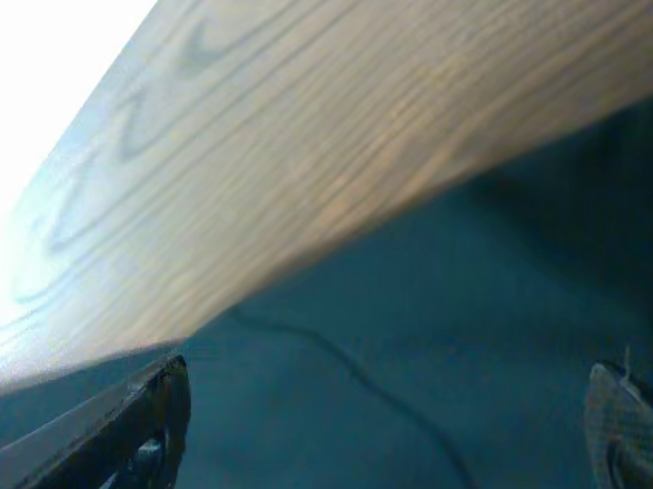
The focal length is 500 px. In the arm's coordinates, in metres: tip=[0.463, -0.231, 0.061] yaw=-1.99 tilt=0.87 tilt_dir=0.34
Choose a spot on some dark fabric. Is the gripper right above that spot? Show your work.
Dark fabric: at (390, 374)
Spot straight below the gripper: (534, 364)
Offset right in the picture ≈ -0.055 m
Offset up in the picture ≈ -0.008 m
Picture right, in the arm's axes = (cos(yaw), sin(yaw)) = (cos(-1.99), sin(-1.99)) = (-0.407, -0.913)
Picture up, in the arm's axes = (-sin(yaw), cos(yaw)) = (0.913, -0.407)
Move = offset right × picture right + offset up × picture up = -0.055 × (-0.407, -0.913) + (-0.008) × (0.913, -0.407) = (0.015, 0.053) m
Target = tip + move = (0.463, -0.231) + (0.015, 0.053) = (0.478, -0.178) m
Length of the move = √(0.015² + 0.053²) = 0.055 m
Lined up (within 0.02 m)? 0.055 ≥ 0.02, so no
